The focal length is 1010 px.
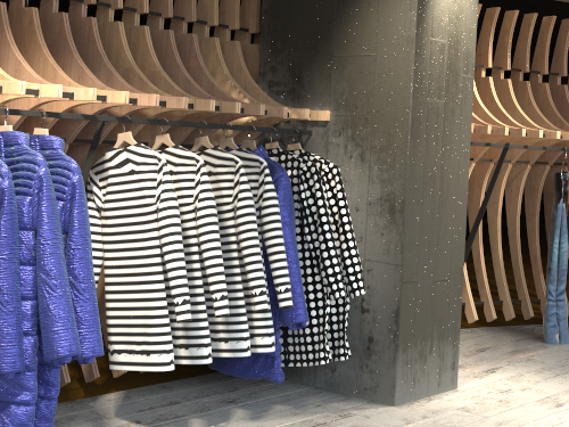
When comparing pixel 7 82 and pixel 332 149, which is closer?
pixel 7 82

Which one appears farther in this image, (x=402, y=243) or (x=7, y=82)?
(x=402, y=243)

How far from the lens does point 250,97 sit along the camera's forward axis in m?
5.79

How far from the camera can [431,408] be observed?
17.8 feet

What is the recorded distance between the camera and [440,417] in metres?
5.25

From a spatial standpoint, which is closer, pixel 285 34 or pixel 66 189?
pixel 66 189

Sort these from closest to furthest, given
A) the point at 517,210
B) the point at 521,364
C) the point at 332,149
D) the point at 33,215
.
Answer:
1. the point at 33,215
2. the point at 332,149
3. the point at 521,364
4. the point at 517,210

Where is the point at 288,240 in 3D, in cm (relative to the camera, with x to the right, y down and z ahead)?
(2, 14, 515)

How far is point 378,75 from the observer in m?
5.44

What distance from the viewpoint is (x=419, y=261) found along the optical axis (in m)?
5.48

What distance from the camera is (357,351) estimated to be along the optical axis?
557 cm

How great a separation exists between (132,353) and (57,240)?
2.74 ft

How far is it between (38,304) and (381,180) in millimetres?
2037

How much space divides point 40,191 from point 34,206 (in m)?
0.06

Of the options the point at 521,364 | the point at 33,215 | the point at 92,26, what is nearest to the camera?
the point at 33,215

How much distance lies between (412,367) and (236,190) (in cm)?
145

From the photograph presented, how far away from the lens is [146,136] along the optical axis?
5537 millimetres

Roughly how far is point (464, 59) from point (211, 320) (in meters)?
2.07

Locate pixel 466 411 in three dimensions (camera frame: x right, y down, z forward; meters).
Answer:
(0.96, 1.04, 5.39)

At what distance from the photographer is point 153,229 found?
15.0 feet

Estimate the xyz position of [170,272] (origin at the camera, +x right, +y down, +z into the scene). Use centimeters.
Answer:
(-50, 26, 445)

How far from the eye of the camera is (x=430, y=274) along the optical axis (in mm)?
5580

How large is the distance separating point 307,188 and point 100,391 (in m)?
1.55
